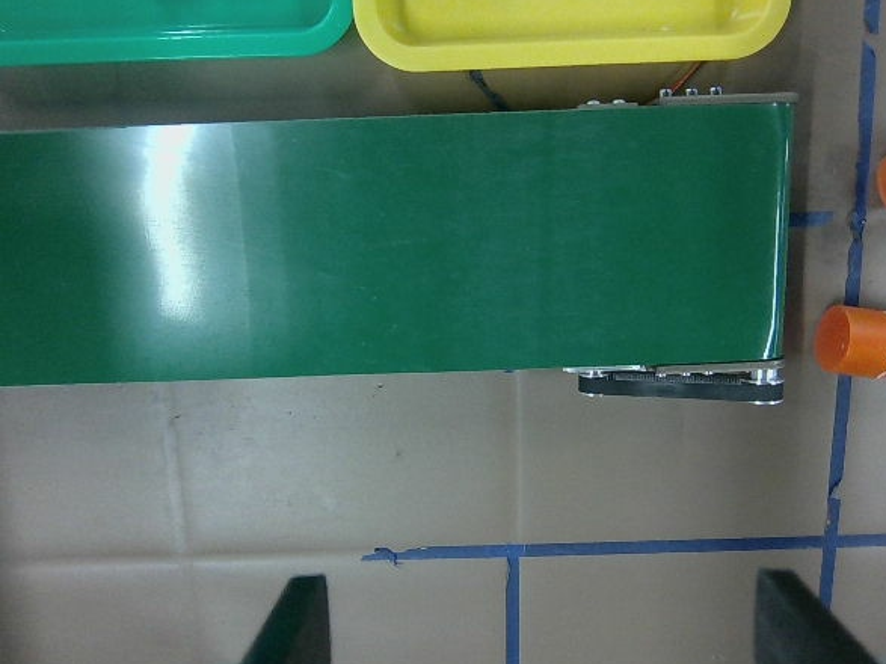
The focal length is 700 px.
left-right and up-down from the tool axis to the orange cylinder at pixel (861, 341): Right 23.1 cm, up 2.6 cm.
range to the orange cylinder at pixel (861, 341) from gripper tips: 37.6 cm.
